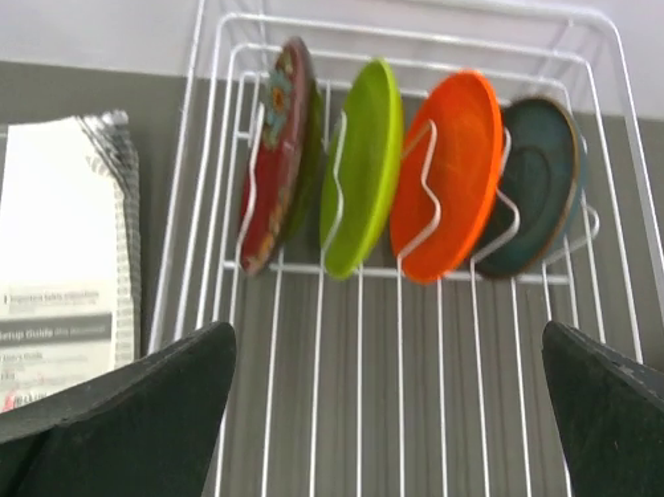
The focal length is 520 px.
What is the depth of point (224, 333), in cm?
14.1
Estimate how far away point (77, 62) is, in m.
0.429
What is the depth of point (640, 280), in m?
0.461
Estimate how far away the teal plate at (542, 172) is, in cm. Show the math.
Actual size ≈ 12.0 cm
Opposite edges: (521, 271), (551, 100)
Apparent size = √((551 - 521)² + (271 - 100)²) = 174 px
Distance from the camera = focal length · actual size / apparent size = 520 · 12.0 / 174 = 35.9 cm
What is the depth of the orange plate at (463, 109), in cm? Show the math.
Actual size ≈ 13.9 cm
Opposite edges: (427, 281), (469, 71)
Apparent size = √((469 - 427)² + (281 - 71)²) = 214 px
Distance from the camera = focal length · actual size / apparent size = 520 · 13.9 / 214 = 33.8 cm
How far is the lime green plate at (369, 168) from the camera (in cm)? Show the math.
Actual size ≈ 13.7 cm
Opposite edges: (344, 277), (380, 60)
Apparent size = √((380 - 344)² + (277 - 60)²) = 220 px
Distance from the camera = focal length · actual size / apparent size = 520 · 13.7 / 220 = 32.4 cm
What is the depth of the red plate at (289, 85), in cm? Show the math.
Actual size ≈ 15.3 cm
Opposite edges: (250, 274), (301, 39)
Apparent size = √((301 - 250)² + (274 - 39)²) = 240 px
Distance from the camera = focal length · actual size / apparent size = 520 · 15.3 / 240 = 33.1 cm
